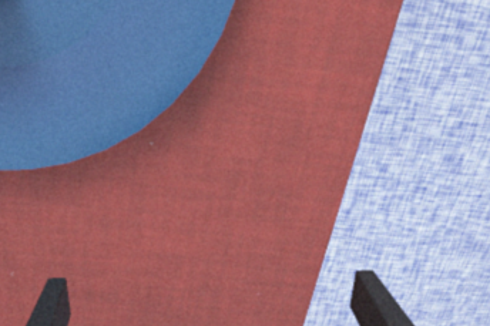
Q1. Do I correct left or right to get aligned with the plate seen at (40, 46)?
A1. left

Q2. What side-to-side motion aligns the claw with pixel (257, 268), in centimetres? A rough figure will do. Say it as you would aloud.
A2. right: three centimetres

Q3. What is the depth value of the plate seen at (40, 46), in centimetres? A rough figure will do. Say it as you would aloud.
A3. nineteen centimetres

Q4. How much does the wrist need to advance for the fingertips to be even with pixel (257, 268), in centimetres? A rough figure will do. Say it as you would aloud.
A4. seven centimetres

